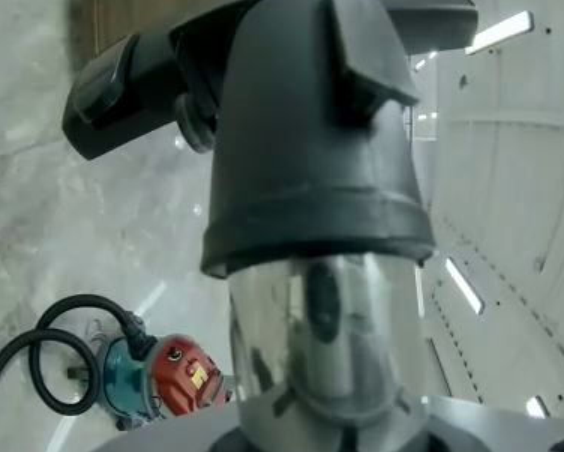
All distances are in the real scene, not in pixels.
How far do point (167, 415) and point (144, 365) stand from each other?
0.531 ft

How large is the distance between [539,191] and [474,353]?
8.764 feet

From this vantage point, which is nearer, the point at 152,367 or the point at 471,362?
the point at 152,367

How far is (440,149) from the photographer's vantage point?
3439mm

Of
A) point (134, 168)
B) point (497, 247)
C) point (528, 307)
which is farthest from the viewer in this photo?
point (497, 247)

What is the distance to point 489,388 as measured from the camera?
180.3 centimetres

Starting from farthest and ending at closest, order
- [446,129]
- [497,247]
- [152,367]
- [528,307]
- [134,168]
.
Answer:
[446,129], [497,247], [528,307], [134,168], [152,367]

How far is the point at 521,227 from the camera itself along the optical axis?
163.9 centimetres

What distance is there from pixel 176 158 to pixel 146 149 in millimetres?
230

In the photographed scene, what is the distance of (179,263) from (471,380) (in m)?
4.380

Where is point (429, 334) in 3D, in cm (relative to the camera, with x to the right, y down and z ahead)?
(295.2, 213.8, 359.3)

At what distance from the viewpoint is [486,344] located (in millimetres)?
2075

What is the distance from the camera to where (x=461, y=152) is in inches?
111.96

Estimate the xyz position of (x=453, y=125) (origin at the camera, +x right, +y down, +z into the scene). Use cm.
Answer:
(261.4, -177.3, 295.3)

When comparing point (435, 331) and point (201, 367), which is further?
point (435, 331)

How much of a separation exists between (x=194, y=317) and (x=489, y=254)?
3417 mm

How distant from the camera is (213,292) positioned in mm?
1536

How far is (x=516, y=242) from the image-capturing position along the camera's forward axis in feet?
5.615

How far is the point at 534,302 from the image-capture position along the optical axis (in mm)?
1335

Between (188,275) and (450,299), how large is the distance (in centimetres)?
434.9

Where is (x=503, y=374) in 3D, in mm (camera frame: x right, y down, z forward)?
(2764, 1812, 1601)

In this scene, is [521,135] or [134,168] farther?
[521,135]

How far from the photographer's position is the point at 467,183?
2.781 meters
